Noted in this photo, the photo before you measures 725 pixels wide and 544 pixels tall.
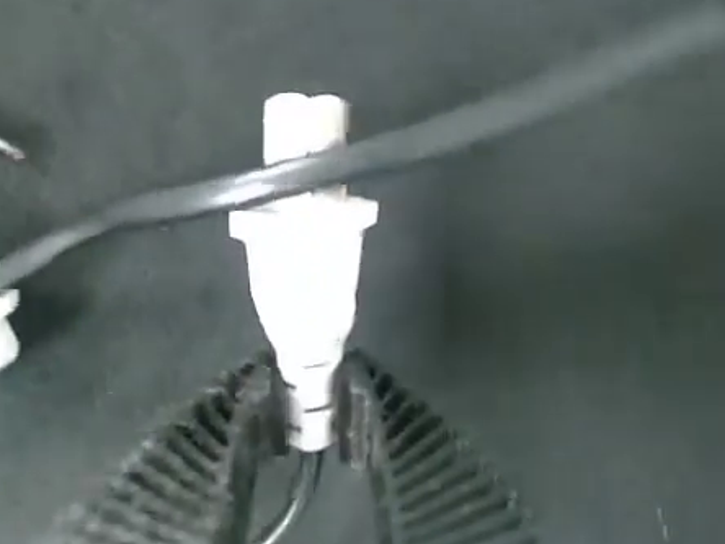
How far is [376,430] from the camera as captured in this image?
110 millimetres

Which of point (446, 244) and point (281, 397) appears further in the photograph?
point (446, 244)

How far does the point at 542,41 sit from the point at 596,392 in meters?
0.073

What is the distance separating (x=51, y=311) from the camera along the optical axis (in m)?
0.160

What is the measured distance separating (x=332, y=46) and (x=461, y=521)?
0.331 feet

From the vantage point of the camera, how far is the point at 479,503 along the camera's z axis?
93mm

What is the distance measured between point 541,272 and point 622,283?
0.017 m

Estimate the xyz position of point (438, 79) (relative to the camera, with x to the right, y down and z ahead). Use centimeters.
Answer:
(1.6, -4.0, 15.3)

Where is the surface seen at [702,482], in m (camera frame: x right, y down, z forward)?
(0.072, 0.044, 0.157)

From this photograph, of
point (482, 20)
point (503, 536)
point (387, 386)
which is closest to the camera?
point (503, 536)

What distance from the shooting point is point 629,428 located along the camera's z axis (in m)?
0.157

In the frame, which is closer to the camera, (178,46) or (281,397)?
(281,397)

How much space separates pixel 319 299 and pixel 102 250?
6.3 centimetres

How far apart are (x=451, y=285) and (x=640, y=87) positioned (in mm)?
55

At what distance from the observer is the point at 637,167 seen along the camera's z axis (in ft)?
0.501

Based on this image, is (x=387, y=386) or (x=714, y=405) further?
(x=714, y=405)

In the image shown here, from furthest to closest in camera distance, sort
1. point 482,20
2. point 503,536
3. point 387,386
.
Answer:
point 482,20 > point 387,386 > point 503,536

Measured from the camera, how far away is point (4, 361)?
151 mm

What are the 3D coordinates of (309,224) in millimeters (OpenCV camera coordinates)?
(-8, -7, 112)

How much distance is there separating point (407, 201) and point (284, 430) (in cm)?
5.6

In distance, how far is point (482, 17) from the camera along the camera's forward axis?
0.498 feet

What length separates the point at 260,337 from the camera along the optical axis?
0.159 m

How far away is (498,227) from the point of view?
6.09 inches
